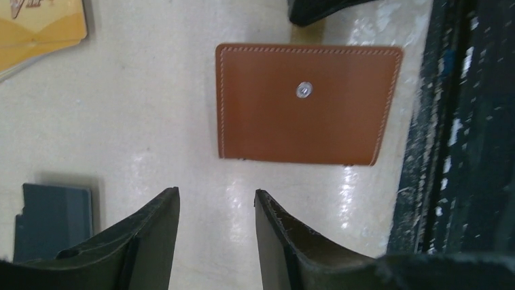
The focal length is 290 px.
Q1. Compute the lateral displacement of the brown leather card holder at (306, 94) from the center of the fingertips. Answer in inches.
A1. Right 2.0 inches.

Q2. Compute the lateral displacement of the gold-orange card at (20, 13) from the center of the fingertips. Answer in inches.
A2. Left 5.3 inches.

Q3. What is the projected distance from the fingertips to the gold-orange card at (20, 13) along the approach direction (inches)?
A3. Approx. 4.6 inches.

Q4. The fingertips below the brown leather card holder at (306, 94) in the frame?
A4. Yes.

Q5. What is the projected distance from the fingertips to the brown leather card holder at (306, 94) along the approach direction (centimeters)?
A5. Approx. 5.6 centimeters.

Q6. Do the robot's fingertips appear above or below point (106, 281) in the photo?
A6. Above.

